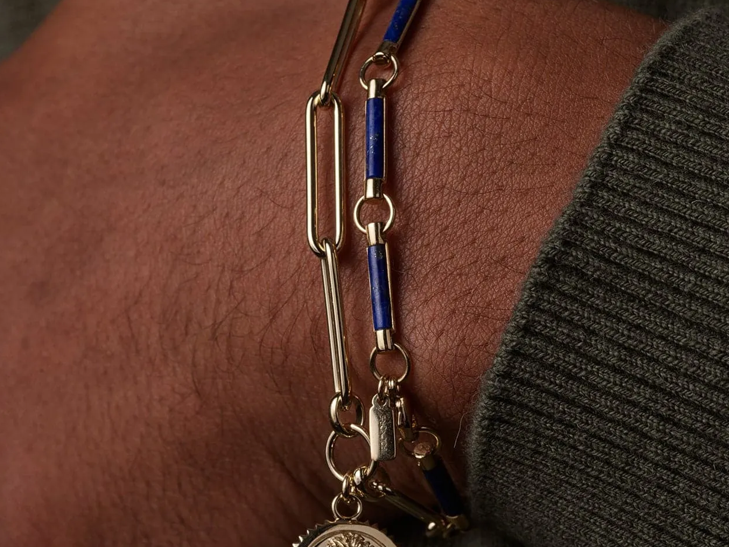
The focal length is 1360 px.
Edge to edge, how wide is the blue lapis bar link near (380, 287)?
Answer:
3 millimetres
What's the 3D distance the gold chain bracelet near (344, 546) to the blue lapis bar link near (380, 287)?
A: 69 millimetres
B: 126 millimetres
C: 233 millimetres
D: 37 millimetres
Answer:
D
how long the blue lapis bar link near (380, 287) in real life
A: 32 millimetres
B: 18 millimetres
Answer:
B
